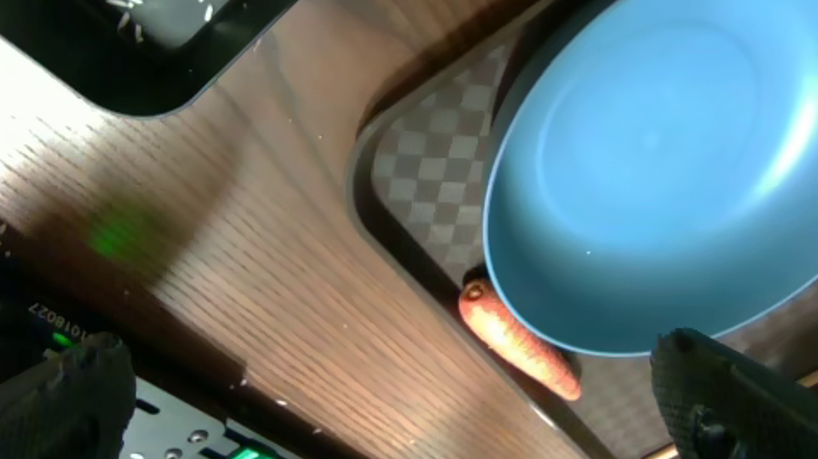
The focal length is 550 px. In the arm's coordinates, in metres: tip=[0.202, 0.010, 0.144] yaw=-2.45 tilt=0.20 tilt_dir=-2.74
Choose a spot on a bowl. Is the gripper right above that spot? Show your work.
Bowl: at (708, 133)
Where the gripper would land: (315, 68)
Error right in the picture ~ 0.191 m
Error up in the picture ~ -0.041 m
Picture right, in the arm's axes = (cos(yaw), sin(yaw)) = (cos(-2.45), sin(-2.45)) = (-0.770, -0.638)
Picture up, in the arm's axes = (-sin(yaw), cos(yaw)) = (0.638, -0.770)
Move = error right * picture right + error up * picture up = 0.191 * (-0.770, -0.638) + (-0.041) * (0.638, -0.770) = (-0.173, -0.090) m
New position = tip + move = (0.202, 0.010) + (-0.173, -0.090) = (0.029, -0.080) m
Distance to move = sqrt((-0.173)**2 + (-0.090)**2) = 0.195 m
Lined up (within 0.02 m)? 0.195 >= 0.02, so no
